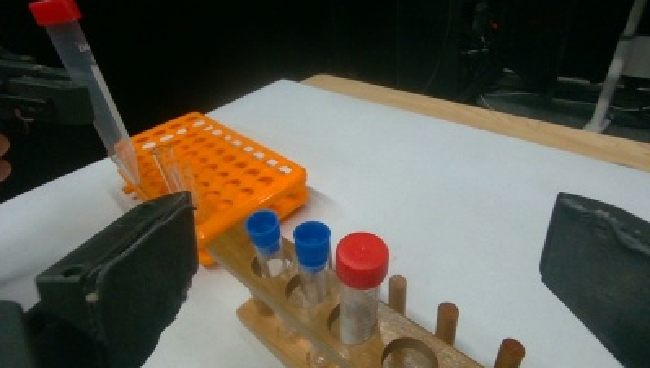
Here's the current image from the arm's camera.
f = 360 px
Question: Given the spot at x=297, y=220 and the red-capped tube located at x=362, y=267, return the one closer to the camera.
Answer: the red-capped tube located at x=362, y=267

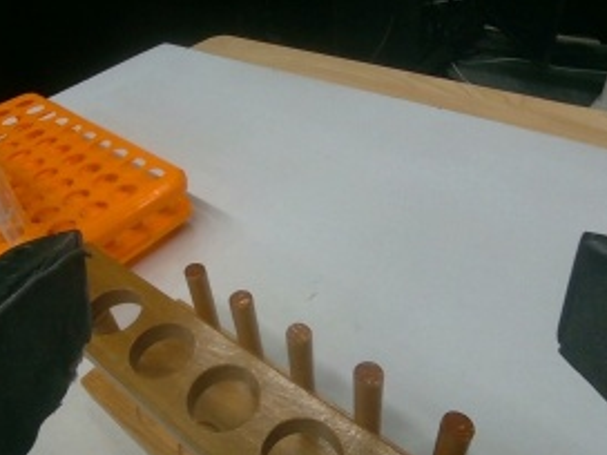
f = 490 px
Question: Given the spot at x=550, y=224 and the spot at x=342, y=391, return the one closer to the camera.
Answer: the spot at x=342, y=391

